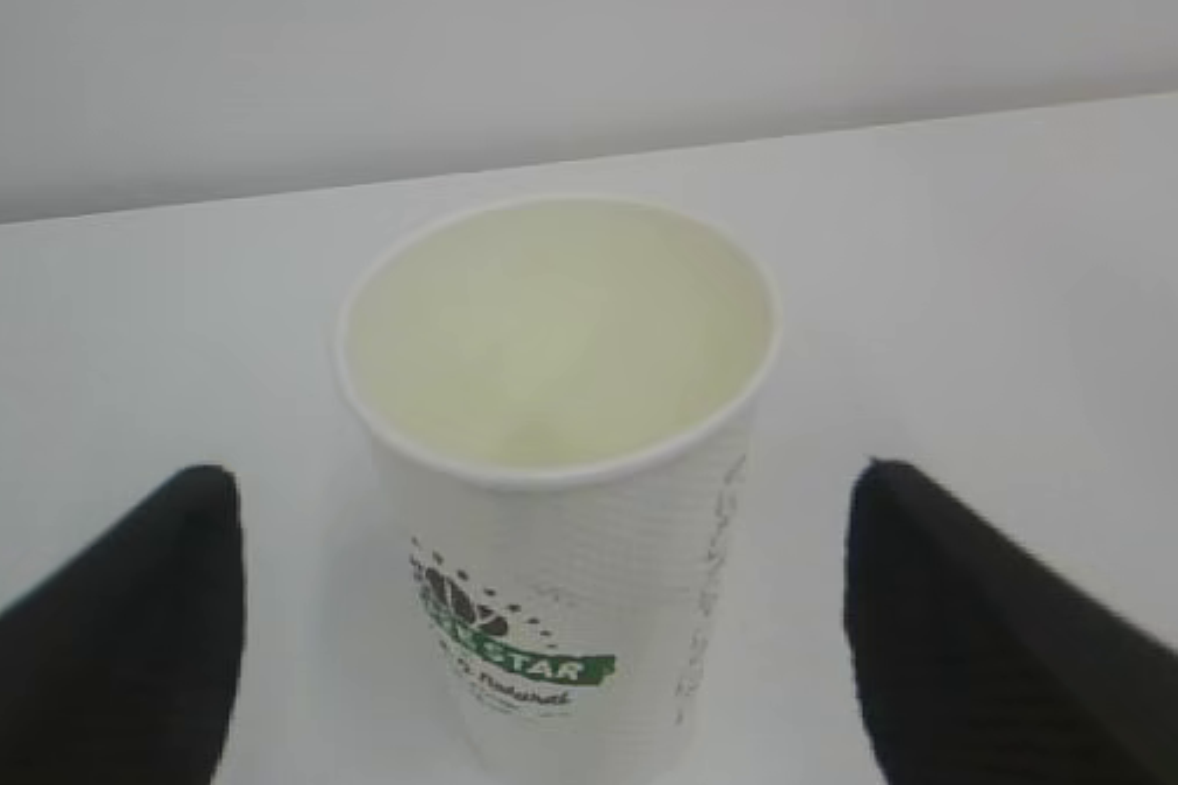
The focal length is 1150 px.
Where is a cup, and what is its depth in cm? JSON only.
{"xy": [555, 360], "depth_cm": 27.0}
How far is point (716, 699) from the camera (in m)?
0.27
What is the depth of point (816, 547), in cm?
31.0
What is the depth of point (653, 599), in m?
0.21
